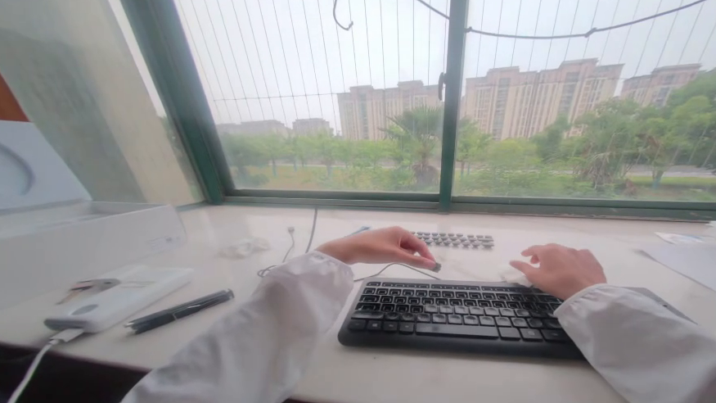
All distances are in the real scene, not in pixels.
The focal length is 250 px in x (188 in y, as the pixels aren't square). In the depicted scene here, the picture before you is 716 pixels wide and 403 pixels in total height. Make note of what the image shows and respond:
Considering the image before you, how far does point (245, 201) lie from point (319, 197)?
31.3 centimetres

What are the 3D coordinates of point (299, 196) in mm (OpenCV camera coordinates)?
(-251, -21, 1231)

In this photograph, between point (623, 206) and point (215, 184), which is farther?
point (215, 184)

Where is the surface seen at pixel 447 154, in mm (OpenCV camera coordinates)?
(274, -191, 768)

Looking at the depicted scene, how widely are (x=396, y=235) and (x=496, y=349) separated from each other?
20.6 cm

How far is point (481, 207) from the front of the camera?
0.80 meters

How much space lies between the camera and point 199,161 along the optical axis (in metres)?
1.17

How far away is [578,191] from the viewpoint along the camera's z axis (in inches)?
215.11

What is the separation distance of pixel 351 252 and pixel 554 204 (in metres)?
0.79

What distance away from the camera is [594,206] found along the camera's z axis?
702 millimetres

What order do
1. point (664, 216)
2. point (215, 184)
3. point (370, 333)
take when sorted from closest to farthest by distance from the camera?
point (370, 333) < point (664, 216) < point (215, 184)

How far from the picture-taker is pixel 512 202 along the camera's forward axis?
0.78 metres

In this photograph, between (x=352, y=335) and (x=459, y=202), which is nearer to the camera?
(x=352, y=335)

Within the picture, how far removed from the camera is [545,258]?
10.94 inches

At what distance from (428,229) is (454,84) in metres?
0.51

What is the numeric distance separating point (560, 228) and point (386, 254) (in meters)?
0.58

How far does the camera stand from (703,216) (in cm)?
55.6

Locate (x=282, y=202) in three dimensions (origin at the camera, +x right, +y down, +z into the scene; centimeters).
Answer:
(-30.8, 1.0, 116.7)

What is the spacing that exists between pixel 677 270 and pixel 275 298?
675 millimetres

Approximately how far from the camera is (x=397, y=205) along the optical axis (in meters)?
0.99

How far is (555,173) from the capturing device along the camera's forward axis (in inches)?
163.40

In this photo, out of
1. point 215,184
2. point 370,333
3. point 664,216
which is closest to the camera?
point 370,333
